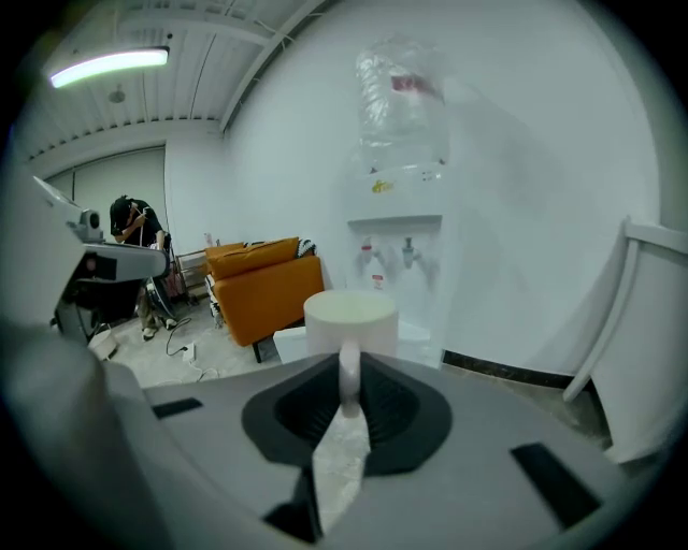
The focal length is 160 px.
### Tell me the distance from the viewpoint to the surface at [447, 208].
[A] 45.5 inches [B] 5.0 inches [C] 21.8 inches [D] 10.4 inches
[D] 10.4 inches

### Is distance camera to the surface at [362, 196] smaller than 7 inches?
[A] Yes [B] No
[B] No

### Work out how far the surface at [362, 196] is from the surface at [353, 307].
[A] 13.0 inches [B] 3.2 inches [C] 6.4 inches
[A] 13.0 inches

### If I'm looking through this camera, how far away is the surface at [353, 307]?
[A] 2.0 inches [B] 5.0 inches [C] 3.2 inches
[B] 5.0 inches

